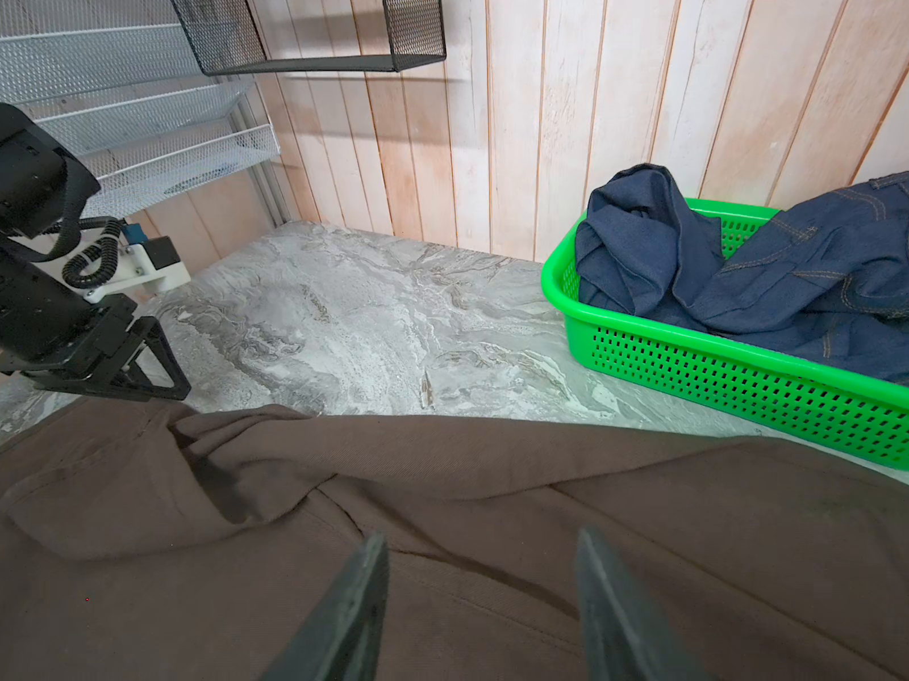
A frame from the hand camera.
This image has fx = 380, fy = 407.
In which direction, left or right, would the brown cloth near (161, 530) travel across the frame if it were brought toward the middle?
right
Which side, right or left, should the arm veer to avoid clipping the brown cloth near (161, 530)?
right
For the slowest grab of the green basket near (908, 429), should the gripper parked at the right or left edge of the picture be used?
left
